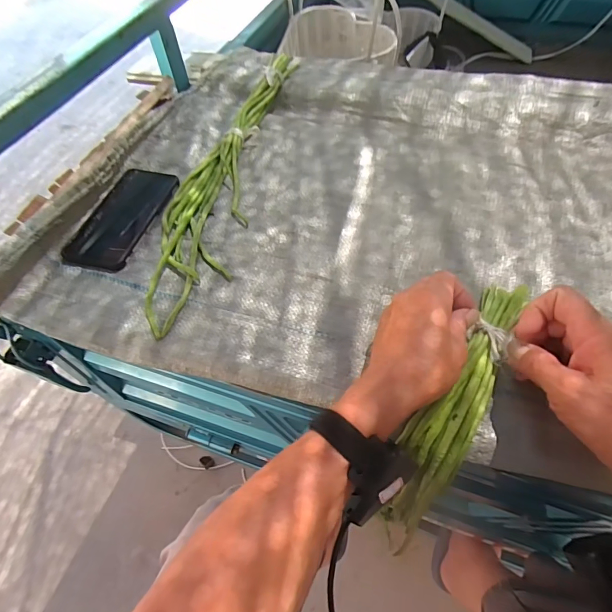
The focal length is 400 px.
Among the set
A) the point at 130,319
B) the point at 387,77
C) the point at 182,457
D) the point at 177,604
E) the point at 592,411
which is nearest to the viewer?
the point at 177,604

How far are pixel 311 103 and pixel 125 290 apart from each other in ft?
1.45

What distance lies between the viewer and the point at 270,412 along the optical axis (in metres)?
0.47

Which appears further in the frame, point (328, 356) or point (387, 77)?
point (387, 77)

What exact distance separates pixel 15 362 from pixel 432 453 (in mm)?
533

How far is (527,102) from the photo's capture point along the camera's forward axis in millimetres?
601

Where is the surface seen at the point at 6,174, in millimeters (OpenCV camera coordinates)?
(-1524, -671, 2032)

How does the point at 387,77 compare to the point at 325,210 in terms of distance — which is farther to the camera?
the point at 387,77

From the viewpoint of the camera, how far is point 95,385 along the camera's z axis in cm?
66.5

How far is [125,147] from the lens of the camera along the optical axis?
22.34 inches

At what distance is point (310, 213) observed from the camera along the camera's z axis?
0.52m

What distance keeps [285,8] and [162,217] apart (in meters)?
0.76

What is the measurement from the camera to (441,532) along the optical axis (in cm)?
69.4

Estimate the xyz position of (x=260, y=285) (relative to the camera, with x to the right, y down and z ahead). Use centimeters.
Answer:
(-5.2, -2.3, 45.0)

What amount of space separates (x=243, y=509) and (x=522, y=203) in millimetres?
481

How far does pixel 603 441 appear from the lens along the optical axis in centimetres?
26.8

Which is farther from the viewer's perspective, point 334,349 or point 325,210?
point 325,210

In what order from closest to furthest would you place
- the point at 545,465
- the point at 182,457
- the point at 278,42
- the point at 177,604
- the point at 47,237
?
the point at 177,604 < the point at 545,465 < the point at 47,237 < the point at 278,42 < the point at 182,457

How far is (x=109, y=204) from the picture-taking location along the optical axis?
1.853 ft

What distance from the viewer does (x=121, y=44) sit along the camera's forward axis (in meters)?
0.56

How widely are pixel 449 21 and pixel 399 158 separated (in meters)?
1.00

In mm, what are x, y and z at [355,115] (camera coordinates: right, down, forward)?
(82, -311, 654)

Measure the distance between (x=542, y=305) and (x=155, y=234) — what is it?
0.43m
